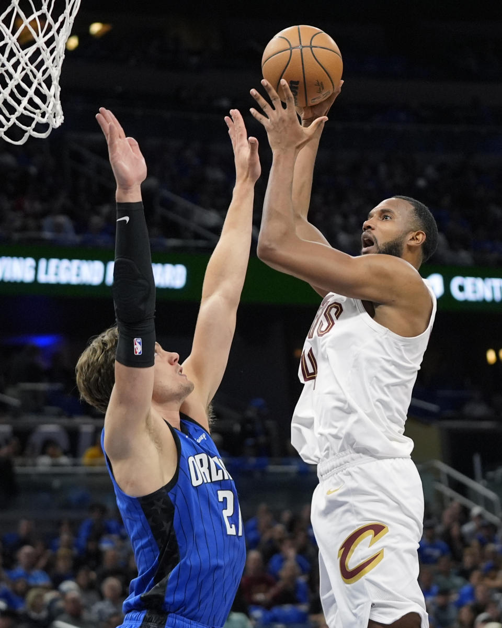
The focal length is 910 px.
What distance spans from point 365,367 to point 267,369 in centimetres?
1666

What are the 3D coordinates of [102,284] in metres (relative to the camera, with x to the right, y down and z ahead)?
(-2.64, -0.52, 16.12)

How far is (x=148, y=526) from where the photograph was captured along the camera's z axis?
9.68ft

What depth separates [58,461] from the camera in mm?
11891

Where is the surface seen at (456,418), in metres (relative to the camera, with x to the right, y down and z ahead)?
(3.87, 1.98, 17.11)

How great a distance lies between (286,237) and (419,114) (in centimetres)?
2072

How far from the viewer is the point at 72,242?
1582cm

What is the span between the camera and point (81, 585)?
9.16 m

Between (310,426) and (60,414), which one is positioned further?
(60,414)

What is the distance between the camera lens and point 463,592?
1018 cm

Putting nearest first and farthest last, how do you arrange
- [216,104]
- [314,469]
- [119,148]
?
1. [119,148]
2. [314,469]
3. [216,104]

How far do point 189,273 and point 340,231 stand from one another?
10.9 ft

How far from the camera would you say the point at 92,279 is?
52.6 ft

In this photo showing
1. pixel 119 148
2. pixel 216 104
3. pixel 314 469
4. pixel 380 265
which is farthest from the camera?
pixel 216 104

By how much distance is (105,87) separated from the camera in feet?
74.1

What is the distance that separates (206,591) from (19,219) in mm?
13959

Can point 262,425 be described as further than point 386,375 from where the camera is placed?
Yes

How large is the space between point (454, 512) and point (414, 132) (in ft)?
38.1

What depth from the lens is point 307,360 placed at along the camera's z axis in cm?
381

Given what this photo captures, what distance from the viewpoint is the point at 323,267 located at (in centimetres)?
350

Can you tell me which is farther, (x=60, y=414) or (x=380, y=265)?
(x=60, y=414)

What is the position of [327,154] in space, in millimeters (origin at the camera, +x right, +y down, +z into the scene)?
(1793, -3740, 21219)

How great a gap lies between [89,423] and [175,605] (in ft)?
34.4
